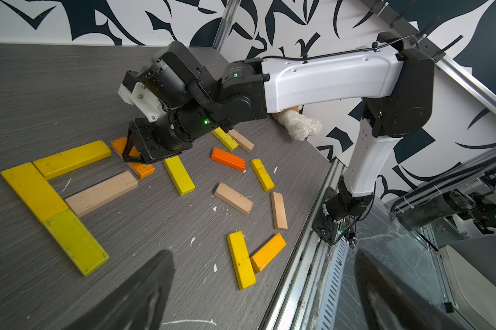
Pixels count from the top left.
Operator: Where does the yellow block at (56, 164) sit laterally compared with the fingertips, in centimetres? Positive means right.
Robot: -31.4
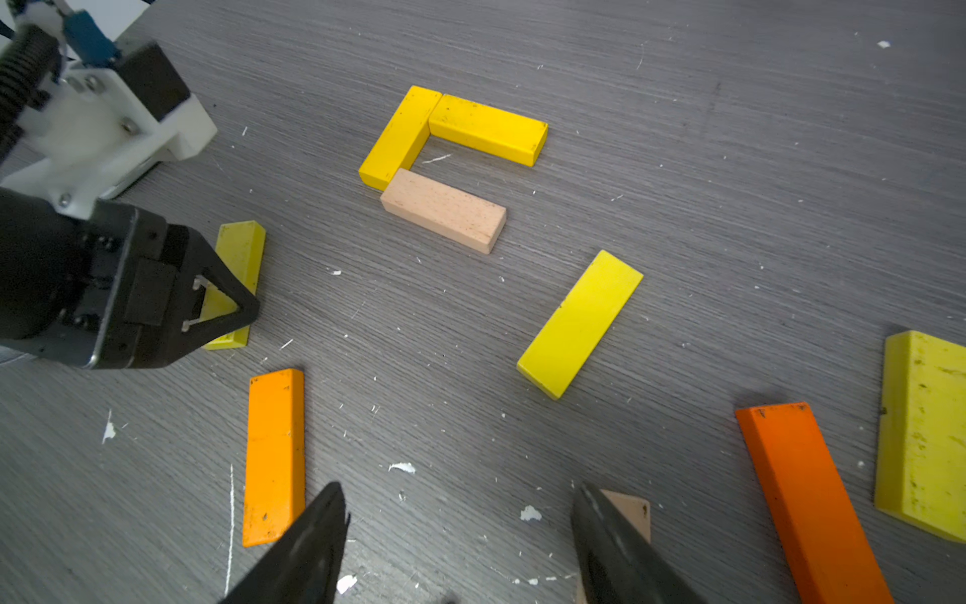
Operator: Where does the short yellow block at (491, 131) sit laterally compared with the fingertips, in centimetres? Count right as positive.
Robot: 1.6
